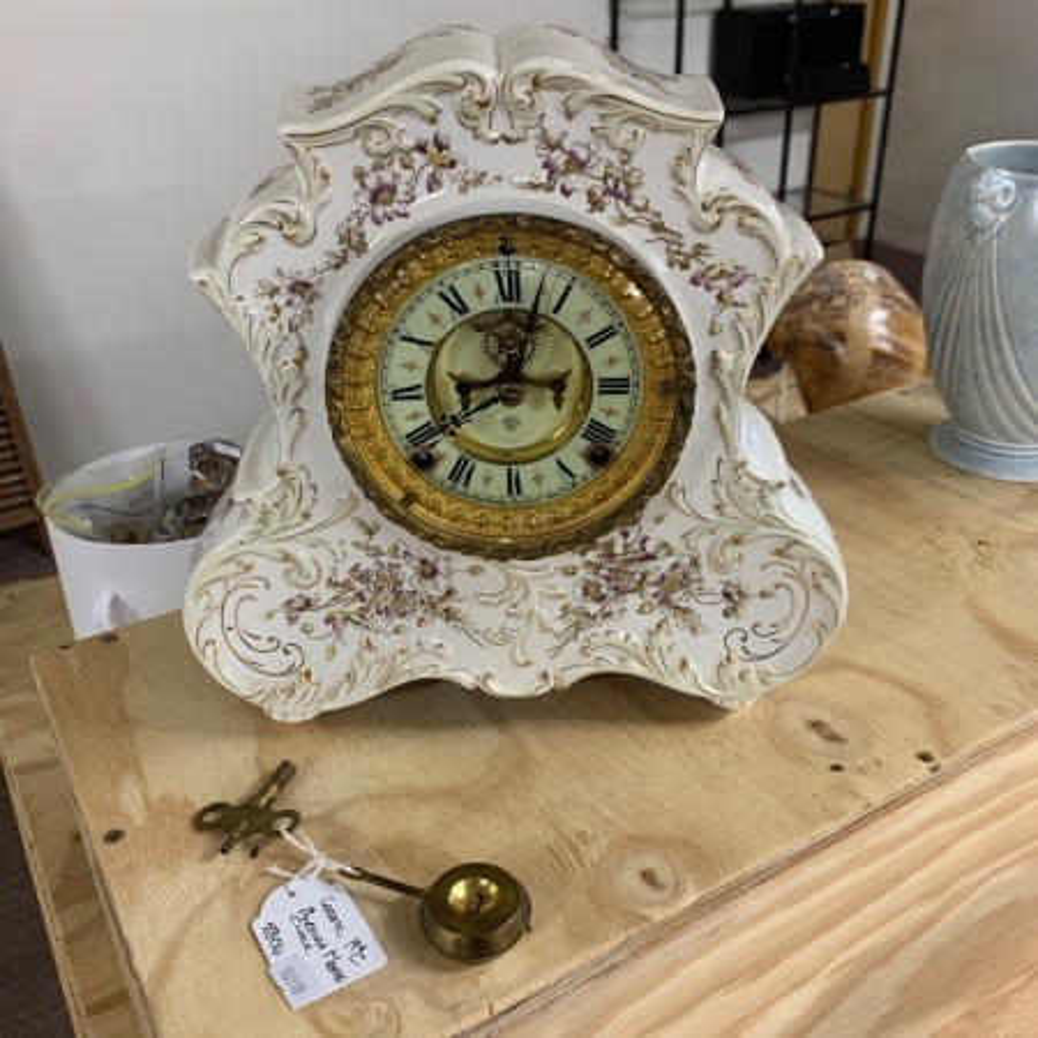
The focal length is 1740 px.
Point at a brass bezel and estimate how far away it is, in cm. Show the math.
Location: (510, 520)
Edges: (326, 395), (690, 390)
Size in pixels = √((690 - 326)² + (395 - 390)²) = 364 px
Physical size ≈ 14.2 cm
Depth = focal length · physical size / size in pixels = 1740 · 14.2 / 364 = 67.9 cm
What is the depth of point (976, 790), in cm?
72.6
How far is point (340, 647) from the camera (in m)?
0.721
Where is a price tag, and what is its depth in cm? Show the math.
Location: (314, 939)
Edges: (273, 893), (351, 983)
Size in pixels = √((351 - 273)² + (983 - 893)²) = 119 px
Physical size ≈ 4.3 cm
Depth = focal length · physical size / size in pixels = 1740 · 4.3 / 119 = 62.9 cm
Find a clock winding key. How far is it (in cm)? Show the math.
Location: (252, 813)
Edges: (197, 826), (294, 773)
Size in pixels = √((294 - 197)² + (826 - 773)²) = 111 px
Physical size ≈ 4.3 cm
Depth = focal length · physical size / size in pixels = 1740 · 4.3 / 111 = 67.4 cm
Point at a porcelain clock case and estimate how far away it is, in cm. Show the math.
Location: (510, 395)
Edges: (504, 35), (517, 693)
Size in pixels = √((517 - 504)² + (693 - 35)²) = 658 px
Physical size ≈ 25.7 cm
Depth = focal length · physical size / size in pixels = 1740 · 25.7 / 658 = 68.0 cm
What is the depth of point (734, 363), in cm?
67.8
